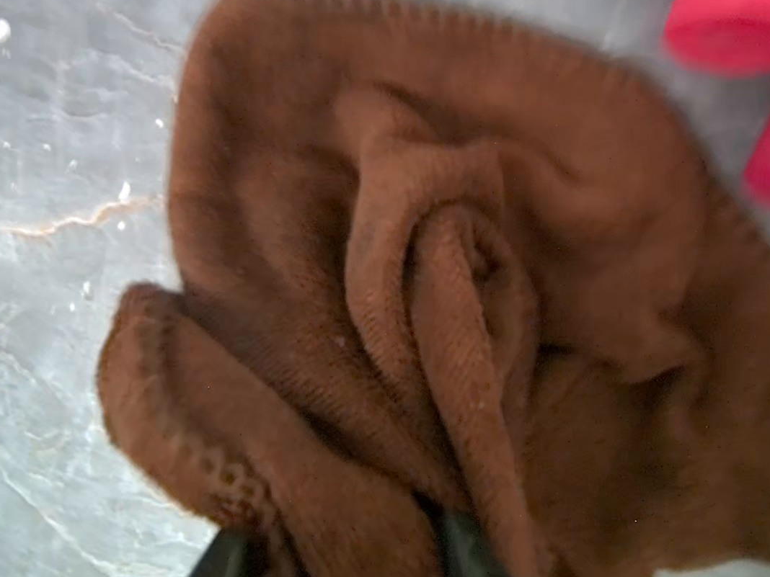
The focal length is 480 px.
### From the tips of the fingers, how far forward along the approach axis is the brown cloth located at (428, 337)? Report lengths in inches.
0.5

### Tell me how to nudge the arm so it's aiming right at the brown cloth located at (428, 337). Report lengths in inches. Use signs: + is right and down.
(0.5, -1.4)

